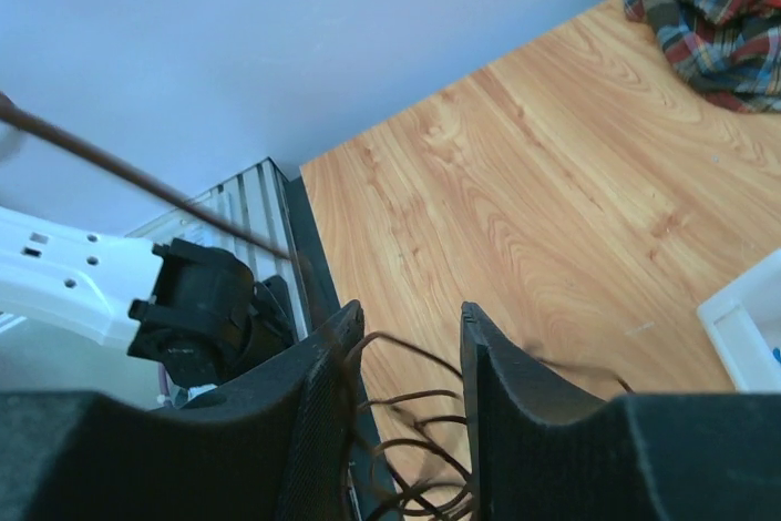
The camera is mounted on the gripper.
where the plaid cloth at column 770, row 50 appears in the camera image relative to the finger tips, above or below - Above.
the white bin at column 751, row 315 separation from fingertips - 257 millimetres.
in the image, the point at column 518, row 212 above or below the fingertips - Above.
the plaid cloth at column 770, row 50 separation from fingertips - 449 millimetres.
